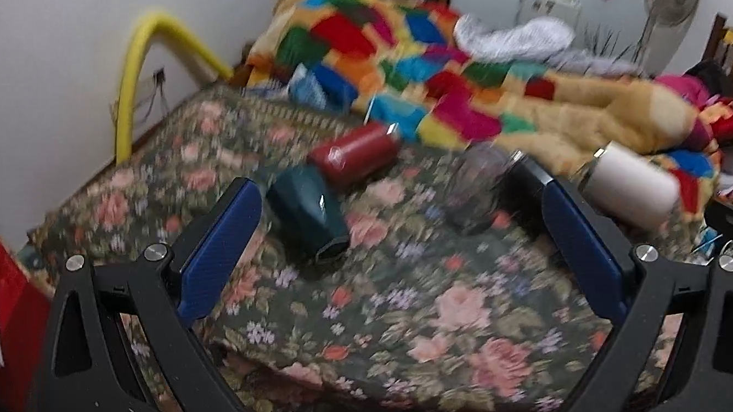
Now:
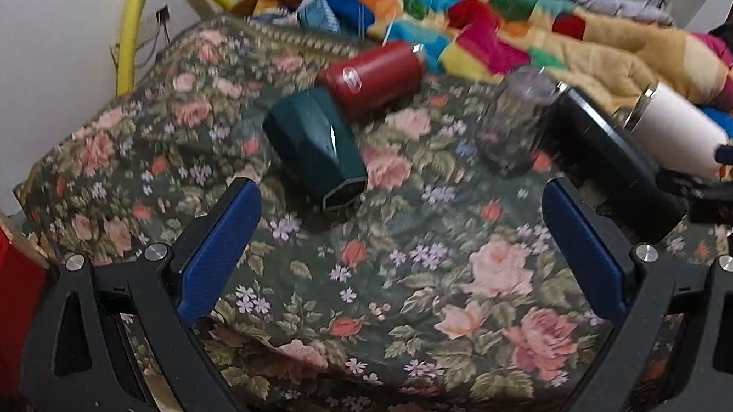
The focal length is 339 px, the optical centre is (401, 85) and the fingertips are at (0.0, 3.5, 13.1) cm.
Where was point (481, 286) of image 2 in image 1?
[446, 321]
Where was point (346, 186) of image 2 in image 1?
[334, 245]
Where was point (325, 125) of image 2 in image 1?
[316, 195]
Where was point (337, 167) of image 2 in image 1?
[327, 228]
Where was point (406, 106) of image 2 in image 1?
[385, 176]
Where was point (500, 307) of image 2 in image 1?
[462, 338]
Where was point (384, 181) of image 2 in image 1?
[366, 240]
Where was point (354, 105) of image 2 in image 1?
[339, 179]
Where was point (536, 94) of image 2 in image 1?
[491, 166]
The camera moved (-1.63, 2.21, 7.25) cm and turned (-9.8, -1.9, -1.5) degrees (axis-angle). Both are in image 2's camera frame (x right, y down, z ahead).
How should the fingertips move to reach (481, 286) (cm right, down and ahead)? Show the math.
Same point in image 1: (446, 321)
Lens distortion: too large to triangulate
Depth ≈ 22.8 cm
Right of the camera ≈ 6.3 cm
Down from the camera ≈ 15.9 cm
Offset = (right, down, depth) - fingertips = (6.3, 15.9, 22.8) - (0.0, 3.5, 13.1) = (6.3, 12.4, 9.7) cm
Between the fingers? no
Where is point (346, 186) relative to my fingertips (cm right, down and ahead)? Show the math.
Same point in image 1: (334, 245)
Lens distortion: too large to triangulate
Depth ≈ 24.8 cm
Right of the camera ≈ -4.2 cm
Down from the camera ≈ 7.7 cm
Offset = (right, down, depth) - fingertips = (-4.2, 7.7, 24.8) - (0.0, 3.5, 13.1) = (-4.2, 4.2, 11.7) cm
Between the fingers? no
